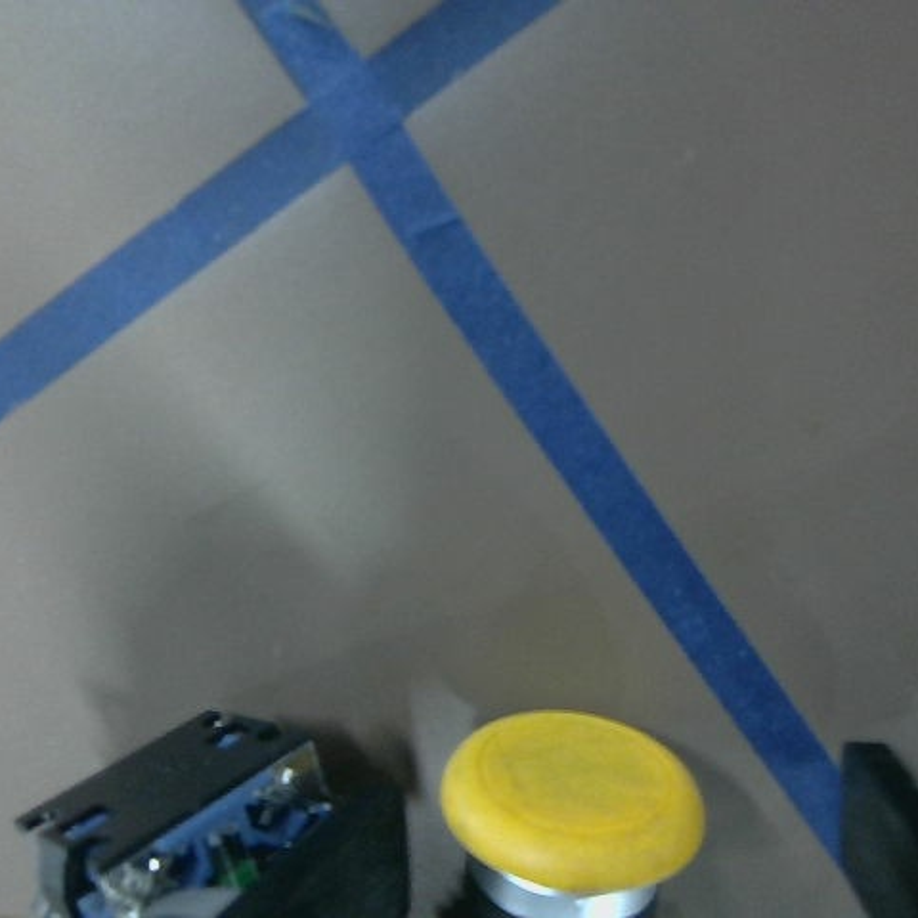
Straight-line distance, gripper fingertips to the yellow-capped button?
Roughly 3.5 centimetres.
